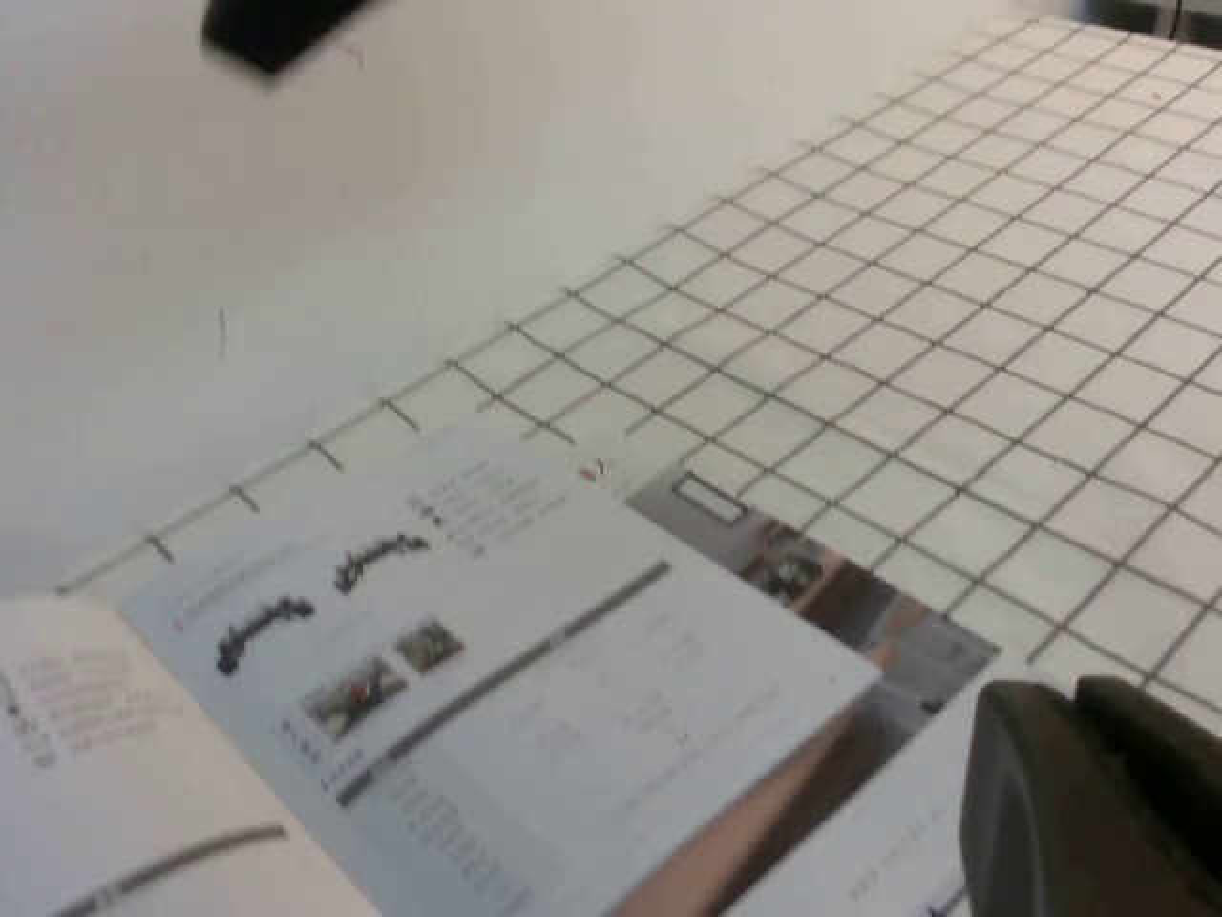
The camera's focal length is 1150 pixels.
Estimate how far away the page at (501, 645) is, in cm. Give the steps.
Real size ≈ 20.8 cm
Endpoints: (301, 818), (645, 522)
Size in pixels = √((645 - 301)² + (818 - 522)²) = 454 px
Distance = focal length × real size / size in pixels = 1150 × 20.8 / 454 = 52.7 cm
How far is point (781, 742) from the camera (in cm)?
46.0
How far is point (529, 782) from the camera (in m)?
0.454
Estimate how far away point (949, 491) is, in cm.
56.7
